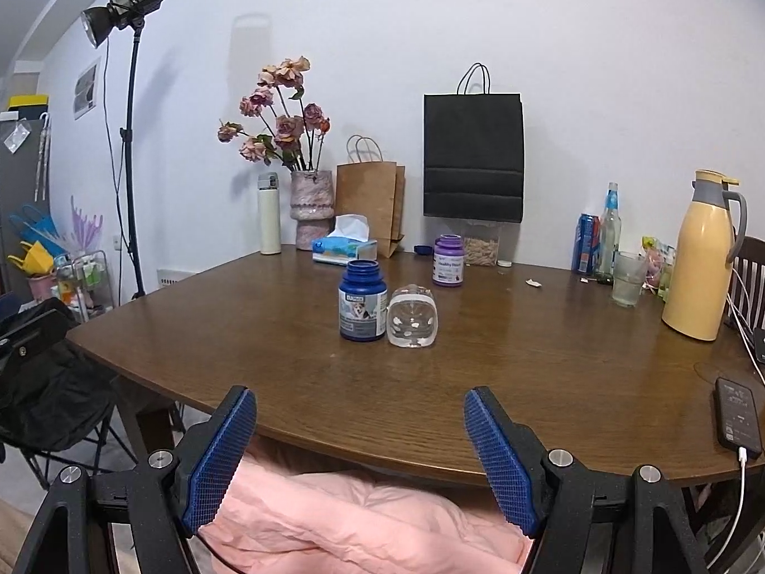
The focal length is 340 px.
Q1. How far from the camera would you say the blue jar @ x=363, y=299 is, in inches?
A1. I'd say 16.8 inches.

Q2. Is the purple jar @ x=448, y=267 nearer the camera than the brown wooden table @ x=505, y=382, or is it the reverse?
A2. The brown wooden table.

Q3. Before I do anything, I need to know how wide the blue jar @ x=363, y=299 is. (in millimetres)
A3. It's about 63 millimetres across.

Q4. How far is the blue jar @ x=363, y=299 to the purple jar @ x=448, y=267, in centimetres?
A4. It's about 29.8 centimetres.

